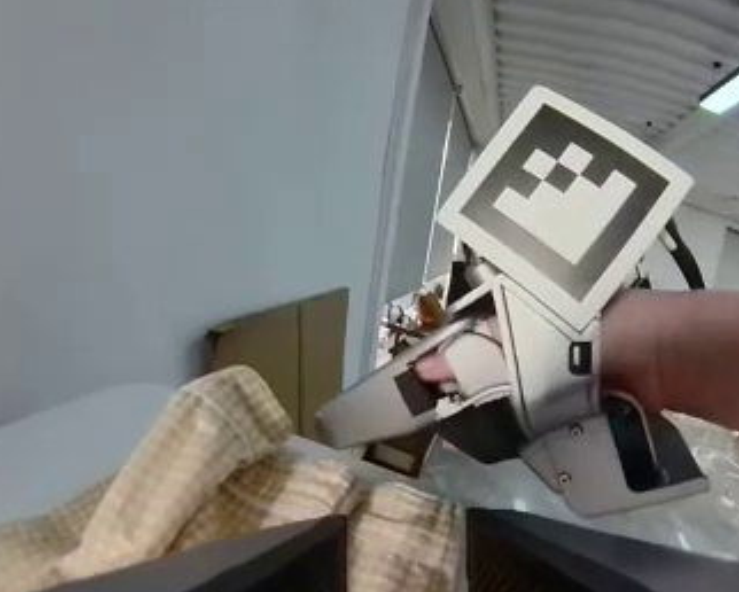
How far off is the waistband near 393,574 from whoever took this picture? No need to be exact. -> 12cm.
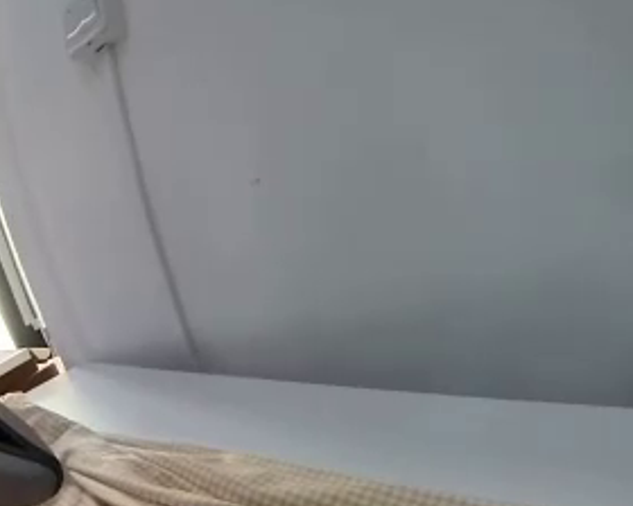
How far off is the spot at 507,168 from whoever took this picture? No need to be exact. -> 29cm.
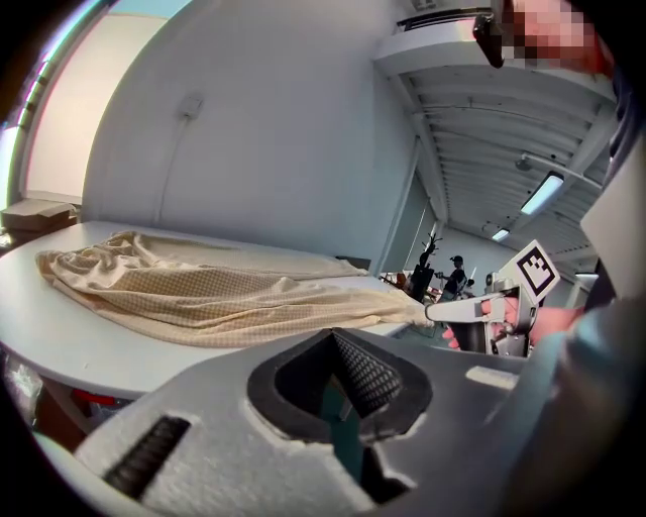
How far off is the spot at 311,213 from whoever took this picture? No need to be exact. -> 91cm.
